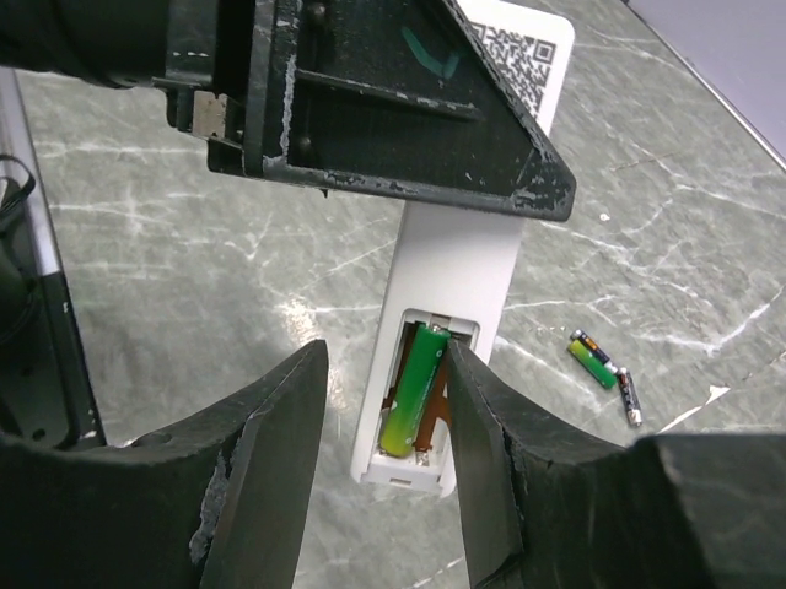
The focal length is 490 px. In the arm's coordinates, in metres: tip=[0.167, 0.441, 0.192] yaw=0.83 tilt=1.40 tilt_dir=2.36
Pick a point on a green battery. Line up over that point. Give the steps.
Green battery: pixel (430, 344)
Spot straight below the gripper: (385, 351)
Gap right in the image ≈ 0.014 m
Gap up in the image ≈ 0.002 m
Image right, in the arm's axes = (cos(yaw), sin(yaw)) = (cos(0.83), sin(0.83)) = (0.675, 0.738)
Image up, in the arm's axes = (-sin(yaw), cos(yaw)) = (-0.738, 0.675)
Move = gap right × image right + gap up × image up = 0.014 × (0.675, 0.738) + 0.002 × (-0.738, 0.675) = (0.008, 0.012) m
Goal = tip + move = (0.167, 0.441) + (0.008, 0.012) = (0.175, 0.453) m
Distance to move = √(0.008² + 0.012²) = 0.014 m
Lined up before moving (within 0.02 m)? 0.014 < 0.02, so yes
